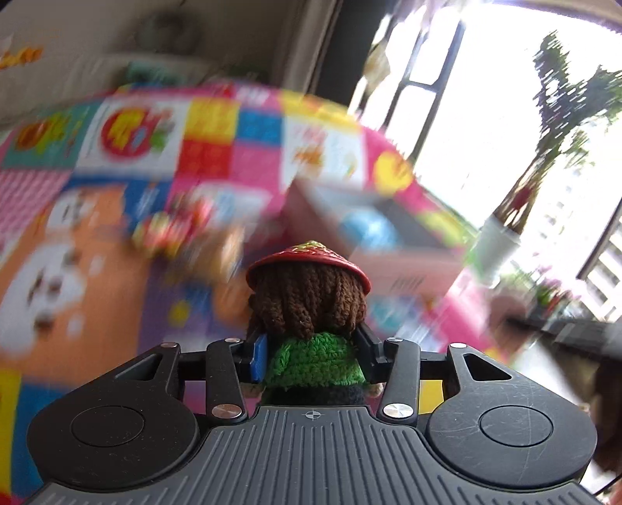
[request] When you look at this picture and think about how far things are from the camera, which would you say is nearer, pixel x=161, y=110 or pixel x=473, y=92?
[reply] Pixel x=161, y=110 is in front.
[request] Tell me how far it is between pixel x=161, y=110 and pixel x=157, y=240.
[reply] Close to 0.34 meters.
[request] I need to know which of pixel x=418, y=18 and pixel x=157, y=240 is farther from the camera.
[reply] Pixel x=418, y=18 sits farther back.
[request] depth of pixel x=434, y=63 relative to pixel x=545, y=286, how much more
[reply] Looks like 1.15 meters.
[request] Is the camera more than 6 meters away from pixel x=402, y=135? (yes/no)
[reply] No.
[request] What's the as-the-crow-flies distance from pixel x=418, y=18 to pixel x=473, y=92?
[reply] approx 0.88 meters
